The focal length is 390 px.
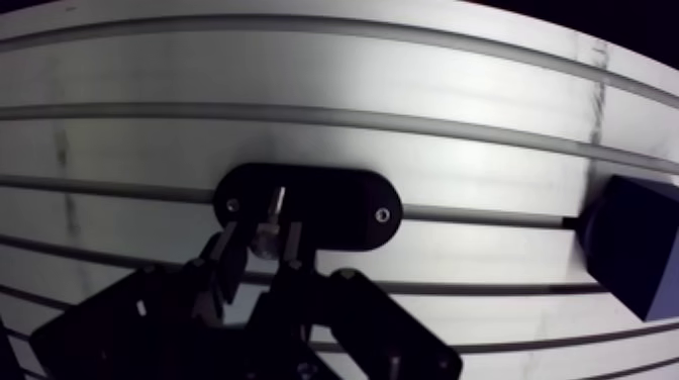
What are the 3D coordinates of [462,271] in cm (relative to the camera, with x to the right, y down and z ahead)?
(8.0, 4.4, 23.2)

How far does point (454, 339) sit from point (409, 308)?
4.4 centimetres

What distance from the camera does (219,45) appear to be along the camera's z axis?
19.2 cm

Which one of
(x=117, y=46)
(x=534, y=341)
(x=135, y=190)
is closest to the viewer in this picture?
(x=117, y=46)

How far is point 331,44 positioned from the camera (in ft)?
0.63

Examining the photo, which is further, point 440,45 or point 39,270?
point 39,270

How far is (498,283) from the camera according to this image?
0.776ft

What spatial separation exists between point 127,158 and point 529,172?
244 millimetres

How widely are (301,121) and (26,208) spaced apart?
21.4cm

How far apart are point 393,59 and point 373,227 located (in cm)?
9.2

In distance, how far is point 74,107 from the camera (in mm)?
204

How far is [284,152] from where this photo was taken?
210 millimetres

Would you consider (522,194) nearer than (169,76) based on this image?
No

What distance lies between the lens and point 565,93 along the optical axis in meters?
0.20

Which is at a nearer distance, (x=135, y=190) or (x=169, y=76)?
(x=169, y=76)

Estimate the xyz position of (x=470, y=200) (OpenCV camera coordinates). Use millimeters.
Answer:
(79, 0, 218)

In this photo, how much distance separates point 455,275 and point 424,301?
2.6 centimetres

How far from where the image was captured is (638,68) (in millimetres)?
192

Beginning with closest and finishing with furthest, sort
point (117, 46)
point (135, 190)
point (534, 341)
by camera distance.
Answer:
point (117, 46) → point (135, 190) → point (534, 341)

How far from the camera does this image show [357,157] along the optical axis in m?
0.21

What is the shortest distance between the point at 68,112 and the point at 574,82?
322mm

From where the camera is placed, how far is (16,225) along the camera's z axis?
222 millimetres

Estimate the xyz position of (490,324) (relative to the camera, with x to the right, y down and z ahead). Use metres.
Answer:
(0.108, 0.087, 0.246)
